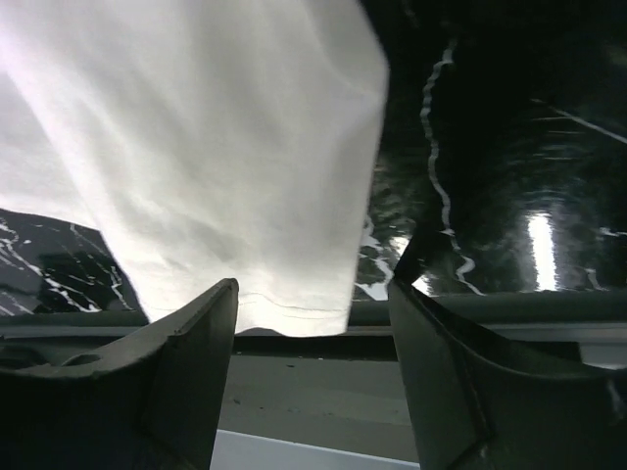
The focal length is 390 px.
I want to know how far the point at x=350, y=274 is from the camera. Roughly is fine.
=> 154 millimetres
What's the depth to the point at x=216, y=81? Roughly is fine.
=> 112 millimetres
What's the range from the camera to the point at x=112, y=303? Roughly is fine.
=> 243 millimetres
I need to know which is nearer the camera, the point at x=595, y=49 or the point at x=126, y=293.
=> The point at x=595, y=49
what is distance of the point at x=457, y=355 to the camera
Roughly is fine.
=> 82 millimetres
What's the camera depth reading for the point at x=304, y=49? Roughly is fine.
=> 99 millimetres
